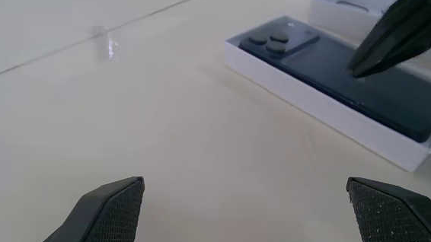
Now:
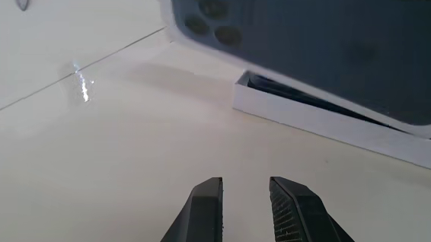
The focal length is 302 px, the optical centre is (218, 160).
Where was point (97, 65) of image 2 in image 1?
[125, 27]
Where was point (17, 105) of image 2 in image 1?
[51, 56]
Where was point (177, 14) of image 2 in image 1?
moved
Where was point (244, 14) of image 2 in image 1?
moved
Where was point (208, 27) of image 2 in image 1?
moved
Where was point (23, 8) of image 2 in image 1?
out of view
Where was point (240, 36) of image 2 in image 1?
moved
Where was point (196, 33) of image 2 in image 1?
moved
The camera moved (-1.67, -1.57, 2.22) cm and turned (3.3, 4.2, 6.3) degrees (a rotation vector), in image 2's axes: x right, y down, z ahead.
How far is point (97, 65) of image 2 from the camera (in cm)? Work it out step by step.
In image 1: (125, 27)
Lens distortion: small
With the camera's turn undone = (125, 27) rotated by (-3.3, -4.2, -6.3) degrees = (89, 56)
Disparity in y = 56 - 65 = -9 px, too small to triangulate
Depth by eye ≈ 27.6 cm
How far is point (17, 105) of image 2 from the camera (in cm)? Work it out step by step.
In image 1: (51, 56)
Lens distortion: small
With the camera's turn undone = (51, 56) rotated by (-3.3, -4.2, -6.3) degrees = (14, 91)
Disparity in y = 91 - 105 = -14 px
Pixels from centre = 91 - 160 = -69 px
Depth = (focal length * move down - pixels from centre * move ahead) / disparity = (302 * (-1.57) - (-69) * 2.22) / (-14) = (-474.14 - (-153.18)) / (-14) = -320.96 / (-14) = 22.9 cm
